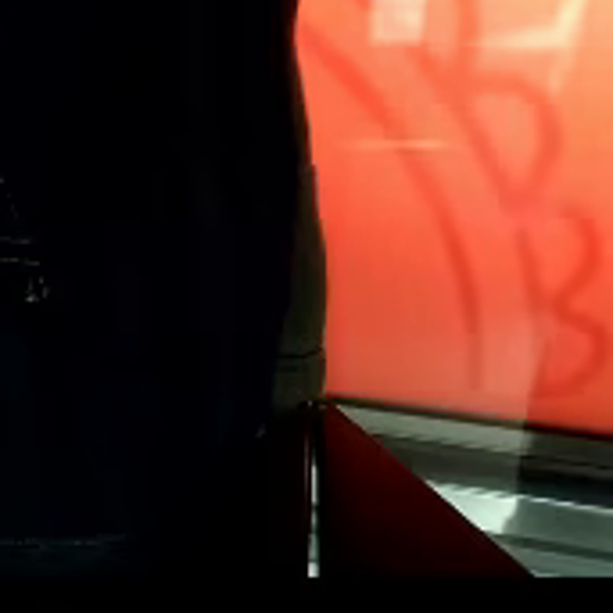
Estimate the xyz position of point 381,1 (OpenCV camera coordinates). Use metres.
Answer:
(0.018, -0.072, 0.201)

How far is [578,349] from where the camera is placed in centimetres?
26.1

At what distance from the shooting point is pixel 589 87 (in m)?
0.201

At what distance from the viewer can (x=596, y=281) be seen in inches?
9.46

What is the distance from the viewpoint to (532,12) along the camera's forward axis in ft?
0.634

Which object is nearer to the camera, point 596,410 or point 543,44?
point 543,44

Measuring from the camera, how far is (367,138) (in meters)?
0.227

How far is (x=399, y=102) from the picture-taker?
0.711 ft

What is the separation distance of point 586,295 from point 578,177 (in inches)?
1.62

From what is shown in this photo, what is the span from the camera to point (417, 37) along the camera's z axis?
0.670 ft

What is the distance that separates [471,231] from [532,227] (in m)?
0.016

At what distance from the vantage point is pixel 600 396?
0.272 meters

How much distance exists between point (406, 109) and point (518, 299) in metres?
0.070

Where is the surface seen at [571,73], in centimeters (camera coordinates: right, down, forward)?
(6.2, -5.4, 20.0)

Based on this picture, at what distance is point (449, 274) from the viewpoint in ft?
0.828

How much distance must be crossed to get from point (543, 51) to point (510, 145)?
0.086 feet

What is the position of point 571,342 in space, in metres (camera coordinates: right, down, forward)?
(0.080, 0.011, 0.259)

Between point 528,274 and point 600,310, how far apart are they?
24 millimetres

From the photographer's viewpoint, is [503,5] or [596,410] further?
[596,410]
